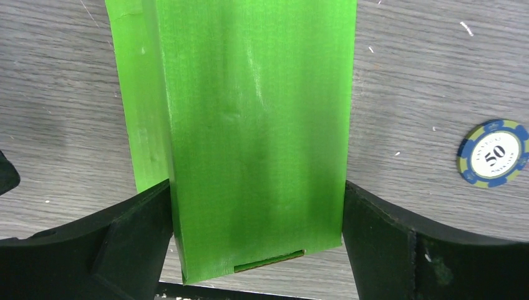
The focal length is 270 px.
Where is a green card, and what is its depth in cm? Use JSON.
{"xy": [236, 65], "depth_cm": 9.8}
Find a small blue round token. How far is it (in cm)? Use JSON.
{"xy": [493, 153], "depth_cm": 15.0}
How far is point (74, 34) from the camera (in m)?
0.13
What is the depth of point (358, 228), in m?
0.12
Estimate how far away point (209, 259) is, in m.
0.11
